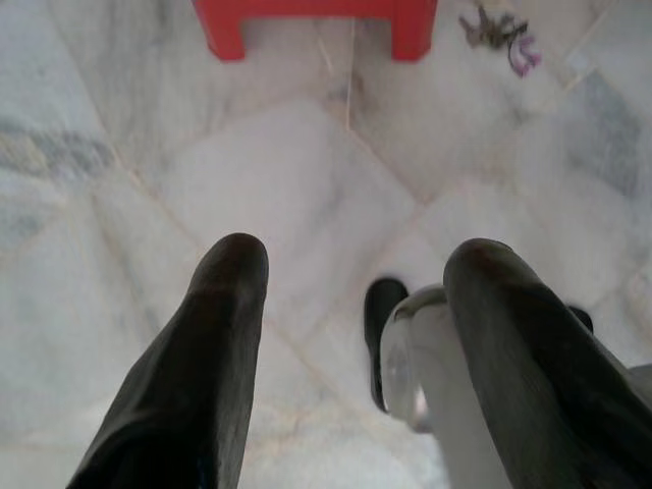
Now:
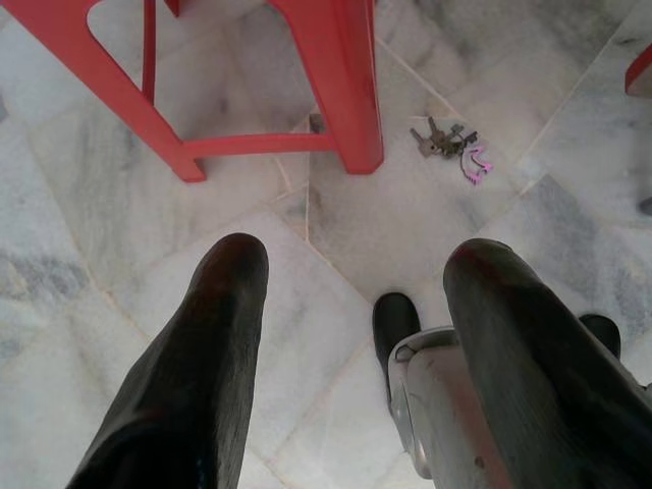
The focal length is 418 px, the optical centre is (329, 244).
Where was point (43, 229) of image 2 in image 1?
[65, 103]
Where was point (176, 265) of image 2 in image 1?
[208, 146]
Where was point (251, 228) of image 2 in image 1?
[288, 112]
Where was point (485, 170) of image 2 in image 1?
[533, 63]
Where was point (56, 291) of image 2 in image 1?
[78, 169]
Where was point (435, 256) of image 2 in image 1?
[477, 147]
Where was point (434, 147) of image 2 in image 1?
[483, 37]
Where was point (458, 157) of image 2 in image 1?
[507, 48]
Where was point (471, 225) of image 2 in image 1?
[514, 118]
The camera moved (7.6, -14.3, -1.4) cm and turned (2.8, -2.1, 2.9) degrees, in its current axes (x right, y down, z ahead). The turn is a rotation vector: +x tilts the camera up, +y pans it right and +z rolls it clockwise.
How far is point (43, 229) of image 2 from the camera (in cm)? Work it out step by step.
In image 1: (65, 103)
Lens distortion: small
Corrected for the turn = (65, 103) rotated by (-2.8, 2.1, -2.9) degrees = (83, 141)
Disparity in y = 141 - 229 = -88 px
Pixels from centre = 141 - 244 = -103 px
Depth = (focal length * move down - pixels from centre * move ahead) / disparity = (418 * (-14.3) - (-103) * (-1.4)) / (-88) = (-5977.4 - 144.2) / (-88) = -6121.6 / (-88) = 69.6 cm
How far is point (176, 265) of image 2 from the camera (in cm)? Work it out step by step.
In image 1: (208, 146)
Lens distortion: small
Corrected for the turn = (208, 146) rotated by (-2.8, 2.1, -2.9) degrees = (221, 174)
Disparity in y = 174 - 265 = -91 px
Pixels from centre = 174 - 244 = -70 px
Depth = (focal length * move down - pixels from centre * move ahead) / disparity = (418 * (-14.3) - (-70) * (-1.4)) / (-91) = (-5977.4 - 98) / (-91) = -6075.4 / (-91) = 66.8 cm
